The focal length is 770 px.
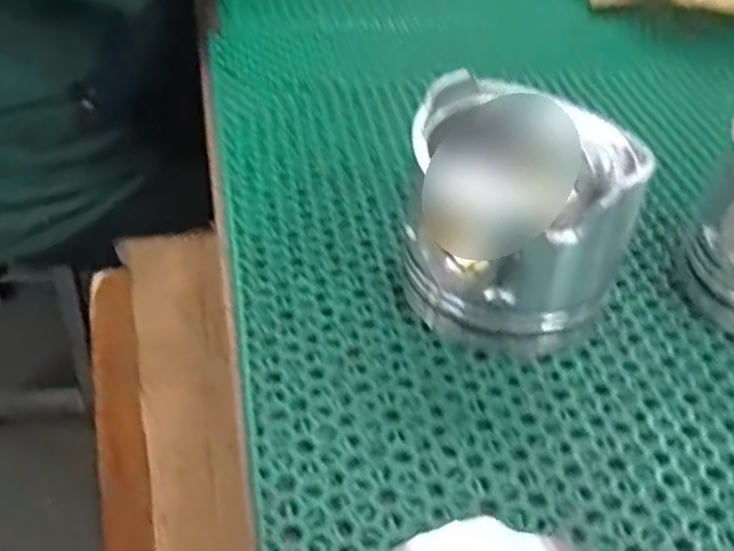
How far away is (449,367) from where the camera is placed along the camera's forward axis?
0.39m

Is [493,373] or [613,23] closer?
[493,373]

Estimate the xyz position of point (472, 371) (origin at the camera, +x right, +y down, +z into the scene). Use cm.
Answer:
(5.2, 4.8, 38.3)

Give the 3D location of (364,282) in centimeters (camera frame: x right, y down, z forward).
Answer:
(-0.1, 0.4, 42.5)

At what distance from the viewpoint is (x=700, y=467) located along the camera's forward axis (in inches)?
13.51

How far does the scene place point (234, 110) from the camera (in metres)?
0.55

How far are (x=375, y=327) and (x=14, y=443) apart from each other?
0.91 m

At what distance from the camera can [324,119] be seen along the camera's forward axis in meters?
0.55

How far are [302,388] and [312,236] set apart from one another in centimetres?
11.2

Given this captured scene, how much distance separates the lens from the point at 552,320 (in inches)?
15.04

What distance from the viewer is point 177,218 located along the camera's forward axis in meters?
0.87

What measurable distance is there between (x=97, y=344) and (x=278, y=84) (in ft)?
1.31

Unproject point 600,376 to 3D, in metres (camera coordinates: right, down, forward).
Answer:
(0.115, 0.050, 0.382)

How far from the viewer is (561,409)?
36.6 centimetres

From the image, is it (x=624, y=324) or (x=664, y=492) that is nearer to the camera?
(x=664, y=492)

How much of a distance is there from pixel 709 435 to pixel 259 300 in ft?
0.76

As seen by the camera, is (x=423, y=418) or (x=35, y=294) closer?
(x=423, y=418)

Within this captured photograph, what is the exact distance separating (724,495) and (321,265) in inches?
9.02

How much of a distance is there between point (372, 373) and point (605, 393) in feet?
0.37

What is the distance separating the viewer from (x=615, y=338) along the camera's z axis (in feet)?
1.31

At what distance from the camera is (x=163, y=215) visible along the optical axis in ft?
2.82

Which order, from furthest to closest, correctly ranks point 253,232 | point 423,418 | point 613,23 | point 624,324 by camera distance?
1. point 613,23
2. point 253,232
3. point 624,324
4. point 423,418

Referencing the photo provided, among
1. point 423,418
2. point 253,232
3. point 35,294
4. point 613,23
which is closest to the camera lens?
point 423,418
